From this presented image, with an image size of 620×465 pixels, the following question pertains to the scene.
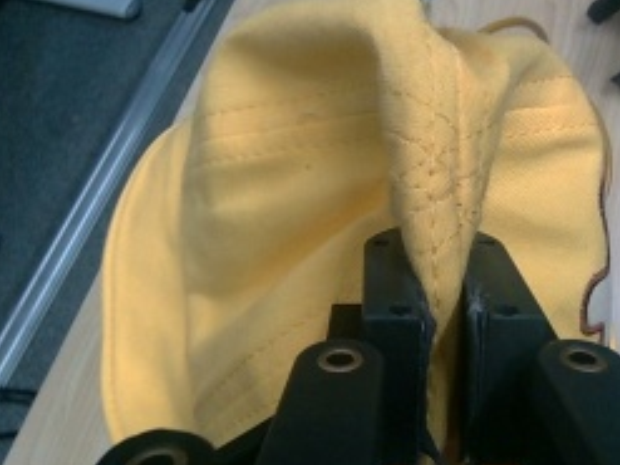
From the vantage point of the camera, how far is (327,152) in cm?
14.8

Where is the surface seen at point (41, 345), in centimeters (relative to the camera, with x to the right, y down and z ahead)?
(-60.1, 25.7, 130.1)

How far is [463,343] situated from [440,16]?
0.556 meters

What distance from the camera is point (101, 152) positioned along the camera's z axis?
1484 millimetres

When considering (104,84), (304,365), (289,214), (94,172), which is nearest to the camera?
(304,365)

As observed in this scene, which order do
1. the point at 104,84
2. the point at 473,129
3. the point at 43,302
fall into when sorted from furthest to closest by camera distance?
the point at 104,84 → the point at 43,302 → the point at 473,129

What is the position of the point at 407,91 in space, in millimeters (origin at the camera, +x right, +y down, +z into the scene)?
(16, -23, 90)

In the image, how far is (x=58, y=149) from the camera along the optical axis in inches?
60.03

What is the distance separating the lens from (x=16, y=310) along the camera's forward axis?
1.358 meters

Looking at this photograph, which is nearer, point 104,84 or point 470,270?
point 470,270

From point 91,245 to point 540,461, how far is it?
4.644 feet

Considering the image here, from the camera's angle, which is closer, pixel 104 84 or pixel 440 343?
pixel 440 343

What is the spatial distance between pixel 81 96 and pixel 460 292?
1665mm

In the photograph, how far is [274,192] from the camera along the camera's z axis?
0.517 ft

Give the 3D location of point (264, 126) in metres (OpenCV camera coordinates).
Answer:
(-0.012, -0.028, 0.151)

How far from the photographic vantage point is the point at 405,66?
0.297ft

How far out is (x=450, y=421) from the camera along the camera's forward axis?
0.086 meters

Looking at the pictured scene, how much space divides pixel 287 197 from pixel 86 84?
5.266 feet

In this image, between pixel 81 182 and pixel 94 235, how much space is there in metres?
0.163

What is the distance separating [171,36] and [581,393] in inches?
65.73

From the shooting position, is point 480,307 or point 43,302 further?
point 43,302

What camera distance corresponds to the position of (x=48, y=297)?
1347 mm

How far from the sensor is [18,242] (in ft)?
4.717
